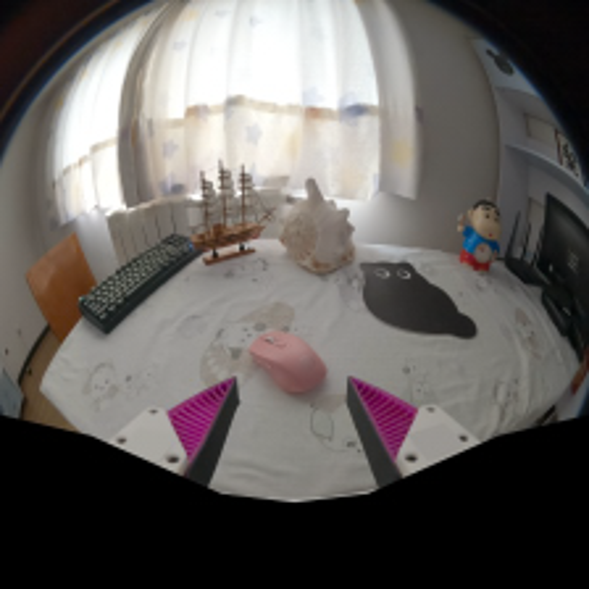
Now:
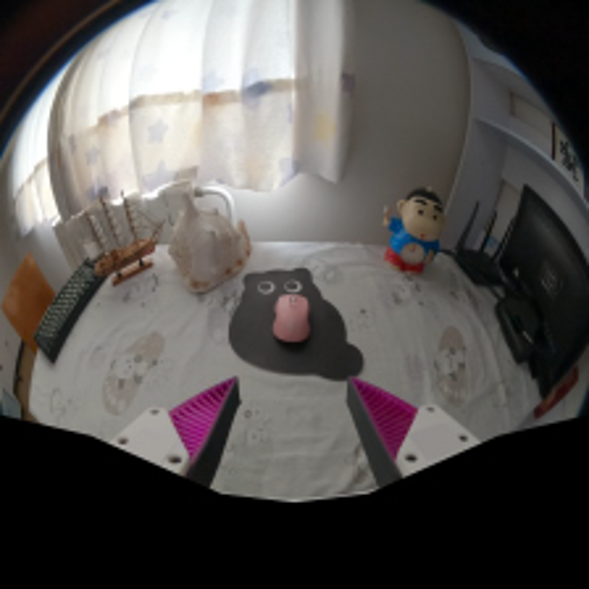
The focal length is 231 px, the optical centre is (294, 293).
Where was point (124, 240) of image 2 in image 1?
[233, 216]
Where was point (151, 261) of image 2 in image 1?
[252, 248]
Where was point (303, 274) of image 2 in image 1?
[408, 267]
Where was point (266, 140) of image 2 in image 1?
[364, 154]
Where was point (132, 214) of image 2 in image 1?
[246, 191]
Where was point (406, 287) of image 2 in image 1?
[482, 280]
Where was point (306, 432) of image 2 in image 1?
[458, 380]
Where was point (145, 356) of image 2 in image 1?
[271, 324]
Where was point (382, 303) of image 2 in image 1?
[471, 289]
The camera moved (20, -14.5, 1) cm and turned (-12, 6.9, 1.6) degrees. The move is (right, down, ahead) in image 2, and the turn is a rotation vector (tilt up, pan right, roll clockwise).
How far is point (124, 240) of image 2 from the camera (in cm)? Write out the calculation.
In image 1: (233, 216)
Lens distortion: too large to triangulate
Depth by eye ≈ 42.4 cm
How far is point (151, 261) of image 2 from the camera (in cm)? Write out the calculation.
In image 1: (252, 248)
Lens distortion: too large to triangulate
Depth by eye ≈ 51.9 cm
